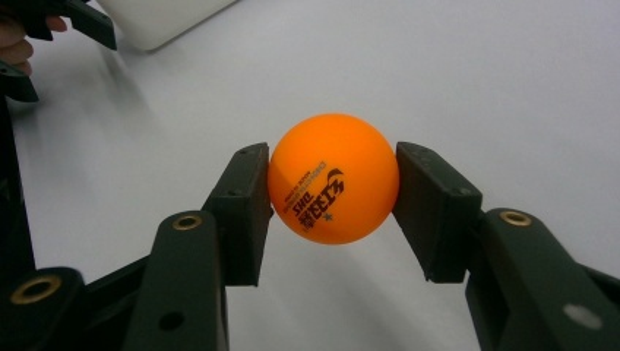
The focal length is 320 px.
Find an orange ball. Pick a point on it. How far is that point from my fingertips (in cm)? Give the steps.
Where the fingertips would meet: at (334, 193), depth ≈ 11.2 cm
Orange ball: at (332, 176), depth ≈ 8.6 cm
Ahead = object depth - fingertip depth = 8.6 - 11.2 = -2.6 cm
Right of the fingertips ≈ -0.3 cm
Down from the fingertips ≈ -0.6 cm
Total distance = √(ahead² + right² + down²) = √((-2.6)² + (-0.3)² + (-0.6)²) = 2.7 cm
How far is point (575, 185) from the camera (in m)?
0.158
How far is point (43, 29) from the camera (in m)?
0.263
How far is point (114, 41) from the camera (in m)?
0.255
